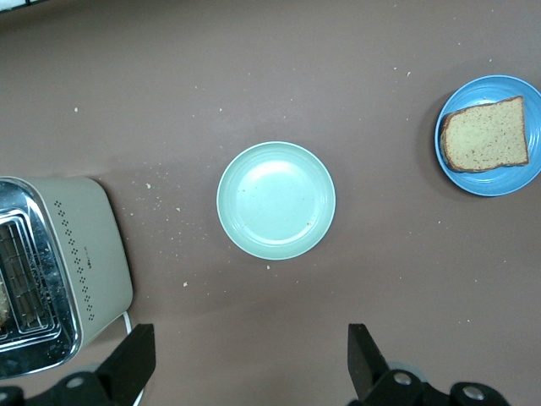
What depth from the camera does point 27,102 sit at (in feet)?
1.801

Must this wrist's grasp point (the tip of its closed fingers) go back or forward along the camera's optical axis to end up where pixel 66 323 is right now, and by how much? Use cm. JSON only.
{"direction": "forward", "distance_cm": 23.6}

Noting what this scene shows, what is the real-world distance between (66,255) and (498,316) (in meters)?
0.705

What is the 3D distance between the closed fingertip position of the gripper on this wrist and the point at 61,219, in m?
0.366

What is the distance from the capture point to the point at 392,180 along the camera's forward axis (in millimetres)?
566

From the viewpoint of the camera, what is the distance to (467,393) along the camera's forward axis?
94mm

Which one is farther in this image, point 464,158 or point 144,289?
point 144,289

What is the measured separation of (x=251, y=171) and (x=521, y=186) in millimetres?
449

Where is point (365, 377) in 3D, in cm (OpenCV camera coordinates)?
(3.4, 6.3, 12.0)

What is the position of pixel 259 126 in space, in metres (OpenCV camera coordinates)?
(-0.022, -0.136, 0.555)

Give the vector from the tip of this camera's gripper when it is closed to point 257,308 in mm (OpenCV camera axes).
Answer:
(-18, 119, 420)

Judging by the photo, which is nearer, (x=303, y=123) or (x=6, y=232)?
(x=6, y=232)

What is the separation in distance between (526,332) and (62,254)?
76.5 centimetres

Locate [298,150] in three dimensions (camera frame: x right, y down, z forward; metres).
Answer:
(0.042, -0.093, 0.541)

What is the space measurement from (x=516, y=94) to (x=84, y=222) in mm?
711

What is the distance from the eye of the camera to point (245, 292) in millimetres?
581

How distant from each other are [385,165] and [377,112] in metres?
0.090

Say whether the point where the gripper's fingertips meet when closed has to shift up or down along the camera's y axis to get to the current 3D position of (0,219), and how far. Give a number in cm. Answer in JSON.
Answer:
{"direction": "up", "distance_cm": 4.7}

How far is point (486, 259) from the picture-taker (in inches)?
22.77

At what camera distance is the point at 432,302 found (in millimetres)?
585

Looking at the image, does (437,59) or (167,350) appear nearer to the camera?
(437,59)

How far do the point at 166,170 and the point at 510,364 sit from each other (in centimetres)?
71.0

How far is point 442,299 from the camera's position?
0.585 meters

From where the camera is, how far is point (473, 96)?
1.794 ft

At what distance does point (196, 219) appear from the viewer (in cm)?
56.9
